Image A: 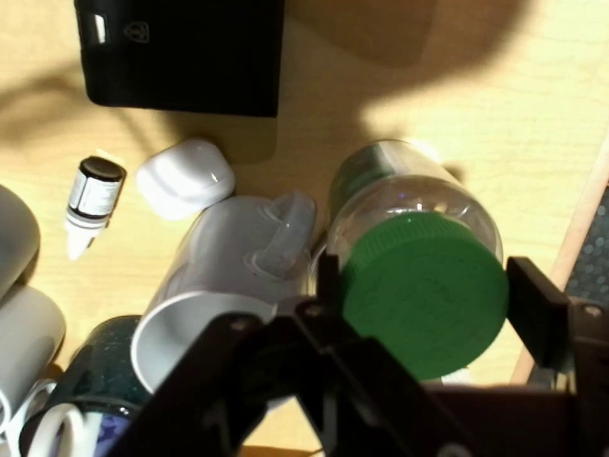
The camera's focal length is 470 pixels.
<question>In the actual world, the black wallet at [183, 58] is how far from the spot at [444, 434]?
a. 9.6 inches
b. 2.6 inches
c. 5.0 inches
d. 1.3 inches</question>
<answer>a.</answer>
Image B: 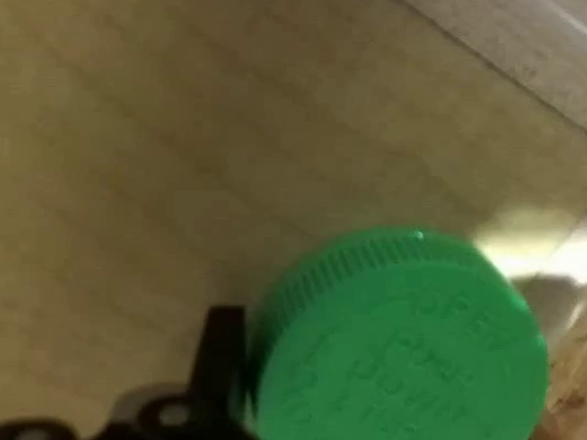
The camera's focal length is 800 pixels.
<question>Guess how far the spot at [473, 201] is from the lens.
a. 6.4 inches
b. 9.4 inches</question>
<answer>a.</answer>
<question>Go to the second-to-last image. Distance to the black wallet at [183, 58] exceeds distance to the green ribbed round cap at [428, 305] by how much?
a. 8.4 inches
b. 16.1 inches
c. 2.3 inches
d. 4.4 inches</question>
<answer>d.</answer>
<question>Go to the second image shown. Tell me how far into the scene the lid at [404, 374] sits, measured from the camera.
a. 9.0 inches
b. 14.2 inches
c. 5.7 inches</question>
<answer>c.</answer>
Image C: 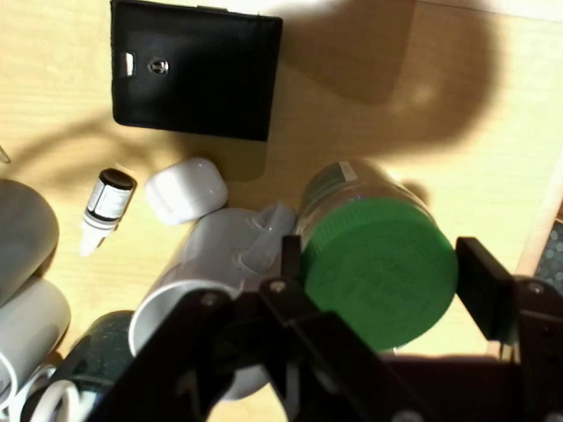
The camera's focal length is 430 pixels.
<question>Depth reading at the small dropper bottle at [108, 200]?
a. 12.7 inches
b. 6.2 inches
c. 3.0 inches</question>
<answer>a.</answer>
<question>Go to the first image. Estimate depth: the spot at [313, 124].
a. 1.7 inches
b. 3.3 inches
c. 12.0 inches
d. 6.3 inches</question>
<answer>c.</answer>
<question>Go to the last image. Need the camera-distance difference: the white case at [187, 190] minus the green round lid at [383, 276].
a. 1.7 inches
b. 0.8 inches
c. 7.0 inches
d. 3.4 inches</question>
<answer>c.</answer>
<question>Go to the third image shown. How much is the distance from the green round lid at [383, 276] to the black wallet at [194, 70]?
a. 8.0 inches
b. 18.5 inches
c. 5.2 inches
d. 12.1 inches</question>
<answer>a.</answer>
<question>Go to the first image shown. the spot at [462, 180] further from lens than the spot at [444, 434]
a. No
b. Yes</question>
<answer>b.</answer>
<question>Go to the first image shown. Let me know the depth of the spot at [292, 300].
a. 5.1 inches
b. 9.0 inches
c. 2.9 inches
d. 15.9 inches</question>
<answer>a.</answer>
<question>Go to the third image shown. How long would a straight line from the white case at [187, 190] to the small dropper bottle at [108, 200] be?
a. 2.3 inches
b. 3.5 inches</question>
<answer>a.</answer>
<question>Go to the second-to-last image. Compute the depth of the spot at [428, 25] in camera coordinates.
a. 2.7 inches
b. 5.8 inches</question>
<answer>b.</answer>
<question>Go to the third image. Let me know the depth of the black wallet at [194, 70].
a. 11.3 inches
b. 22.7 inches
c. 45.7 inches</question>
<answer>a.</answer>
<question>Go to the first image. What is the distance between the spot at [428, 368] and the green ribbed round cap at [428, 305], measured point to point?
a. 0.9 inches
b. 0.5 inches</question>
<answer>a.</answer>
